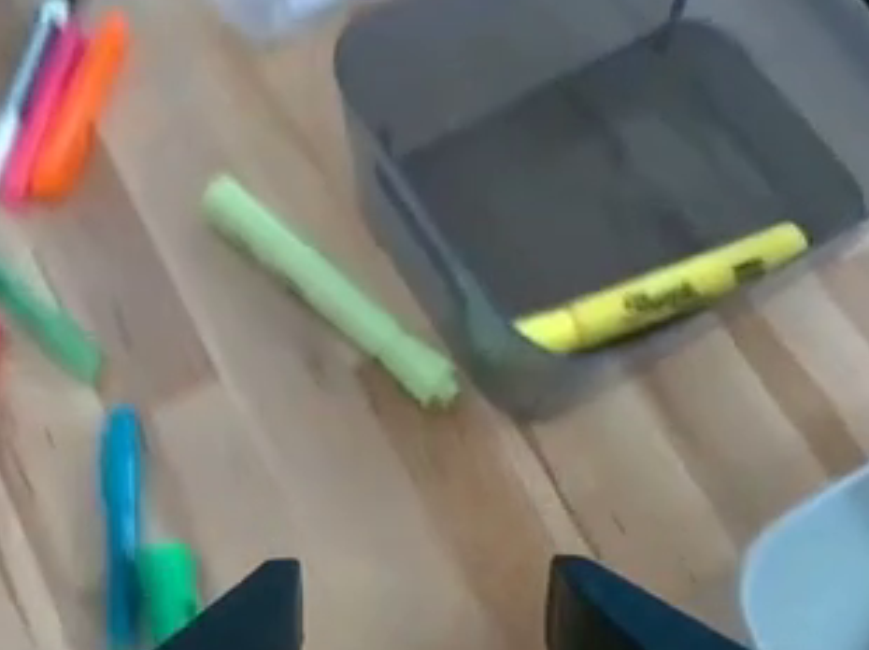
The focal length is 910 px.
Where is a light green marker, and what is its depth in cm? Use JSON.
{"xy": [326, 289], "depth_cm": 33.7}
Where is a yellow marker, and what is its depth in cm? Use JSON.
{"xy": [660, 289], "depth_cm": 32.7}
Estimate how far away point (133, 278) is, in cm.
35.3
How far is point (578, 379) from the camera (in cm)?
30.2
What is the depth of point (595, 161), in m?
0.364
